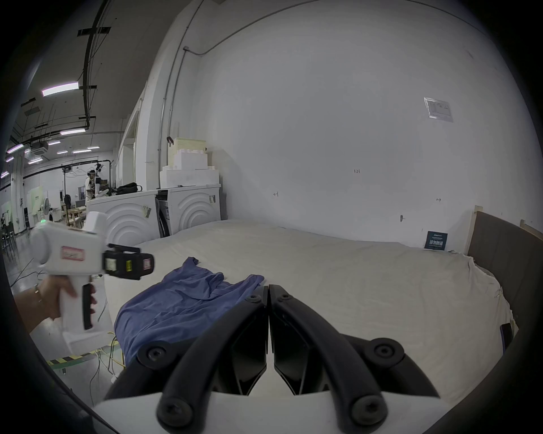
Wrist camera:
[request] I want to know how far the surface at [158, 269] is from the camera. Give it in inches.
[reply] 22.8
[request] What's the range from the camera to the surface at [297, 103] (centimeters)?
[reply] 106.9
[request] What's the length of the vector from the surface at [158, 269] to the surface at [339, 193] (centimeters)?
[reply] 115.4
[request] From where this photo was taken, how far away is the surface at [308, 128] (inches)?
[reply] 42.3
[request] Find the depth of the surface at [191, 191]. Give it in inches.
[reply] 49.7
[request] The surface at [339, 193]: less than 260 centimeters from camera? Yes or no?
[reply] Yes
